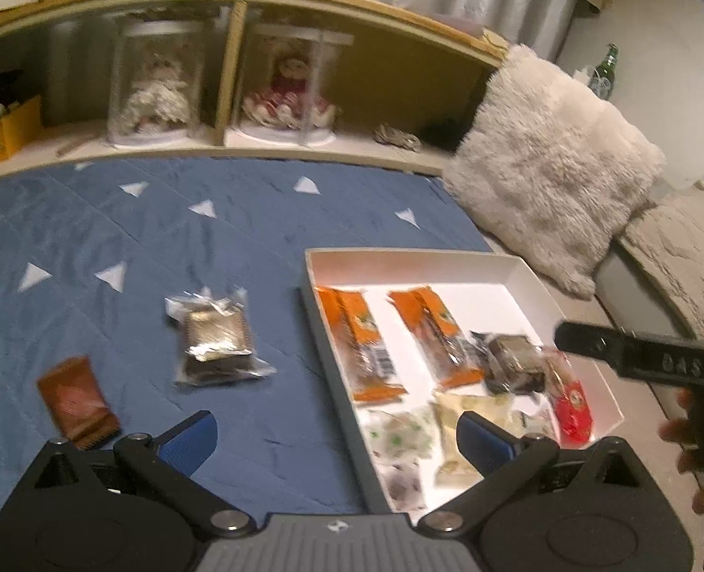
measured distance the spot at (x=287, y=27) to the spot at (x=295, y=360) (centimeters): 49.9
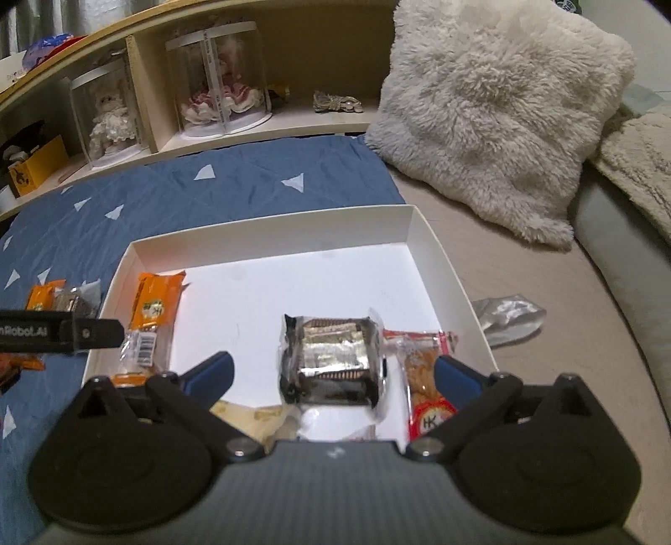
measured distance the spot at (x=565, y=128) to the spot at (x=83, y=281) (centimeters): 63.9
